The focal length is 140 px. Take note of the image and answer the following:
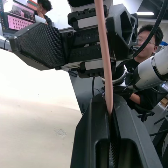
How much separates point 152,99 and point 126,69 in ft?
2.671

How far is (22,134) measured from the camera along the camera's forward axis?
0.818ft

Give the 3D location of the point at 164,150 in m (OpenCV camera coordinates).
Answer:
(0.137, 0.113, 0.221)

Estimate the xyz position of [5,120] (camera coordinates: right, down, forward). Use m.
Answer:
(-0.144, 0.067, 0.260)

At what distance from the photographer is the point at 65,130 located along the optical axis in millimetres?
306

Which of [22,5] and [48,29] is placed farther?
[22,5]

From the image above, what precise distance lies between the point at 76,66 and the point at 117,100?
0.249 ft

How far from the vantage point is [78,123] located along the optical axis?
0.067 m

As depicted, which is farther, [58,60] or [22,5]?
[22,5]

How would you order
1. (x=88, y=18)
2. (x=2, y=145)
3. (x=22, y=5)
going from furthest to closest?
(x=22, y=5) > (x=2, y=145) > (x=88, y=18)

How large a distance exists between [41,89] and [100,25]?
15.08 inches

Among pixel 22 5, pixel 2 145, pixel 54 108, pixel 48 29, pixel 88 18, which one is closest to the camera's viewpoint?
pixel 48 29

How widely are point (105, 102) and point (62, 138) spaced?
0.238 meters

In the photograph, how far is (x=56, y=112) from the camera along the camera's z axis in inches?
13.81

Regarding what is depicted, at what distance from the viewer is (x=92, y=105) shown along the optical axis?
2.82 inches

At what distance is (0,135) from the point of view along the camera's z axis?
0.751 ft

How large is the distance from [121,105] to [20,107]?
11.46 inches

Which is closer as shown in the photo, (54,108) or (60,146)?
(60,146)

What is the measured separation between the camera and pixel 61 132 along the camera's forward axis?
0.295 metres

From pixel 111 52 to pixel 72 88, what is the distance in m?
0.424

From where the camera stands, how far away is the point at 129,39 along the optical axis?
0.106 m

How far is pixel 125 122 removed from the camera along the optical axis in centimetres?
6.1

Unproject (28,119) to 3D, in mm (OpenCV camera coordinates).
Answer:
(-114, 72, 287)
